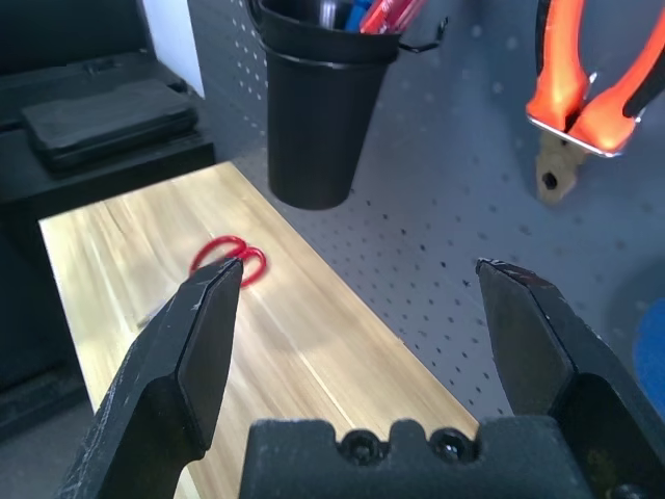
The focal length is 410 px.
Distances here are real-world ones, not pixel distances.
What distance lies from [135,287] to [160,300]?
0.131 ft

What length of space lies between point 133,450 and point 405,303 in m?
0.352

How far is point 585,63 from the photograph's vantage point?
0.195m

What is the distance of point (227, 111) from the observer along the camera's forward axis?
616 millimetres

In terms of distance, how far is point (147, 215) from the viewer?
22.99 inches

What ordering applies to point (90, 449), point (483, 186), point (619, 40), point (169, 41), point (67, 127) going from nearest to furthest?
point (90, 449), point (619, 40), point (483, 186), point (67, 127), point (169, 41)

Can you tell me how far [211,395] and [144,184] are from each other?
91.5cm

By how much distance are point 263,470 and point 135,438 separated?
2.8 centimetres

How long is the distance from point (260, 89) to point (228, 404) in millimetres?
354

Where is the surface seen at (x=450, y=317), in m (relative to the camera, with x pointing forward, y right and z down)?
(0.350, 0.105, 0.060)

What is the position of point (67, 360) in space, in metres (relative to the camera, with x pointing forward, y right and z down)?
(1.031, -0.661, 0.288)

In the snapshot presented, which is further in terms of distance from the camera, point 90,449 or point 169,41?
point 169,41

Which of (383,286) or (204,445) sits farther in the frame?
(383,286)

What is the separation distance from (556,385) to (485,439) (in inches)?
1.28

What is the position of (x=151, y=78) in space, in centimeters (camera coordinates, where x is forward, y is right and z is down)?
(115.8, -50.0, -47.9)

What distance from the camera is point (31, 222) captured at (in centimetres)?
80.2

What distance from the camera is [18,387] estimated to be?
3.243ft

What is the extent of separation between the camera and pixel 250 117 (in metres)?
0.548

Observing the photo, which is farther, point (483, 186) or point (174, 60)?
point (174, 60)

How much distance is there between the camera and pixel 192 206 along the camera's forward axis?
60.5 cm

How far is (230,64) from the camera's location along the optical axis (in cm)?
54.0

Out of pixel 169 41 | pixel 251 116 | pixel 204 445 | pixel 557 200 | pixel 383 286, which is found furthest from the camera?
pixel 169 41

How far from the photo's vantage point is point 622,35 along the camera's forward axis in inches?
7.08
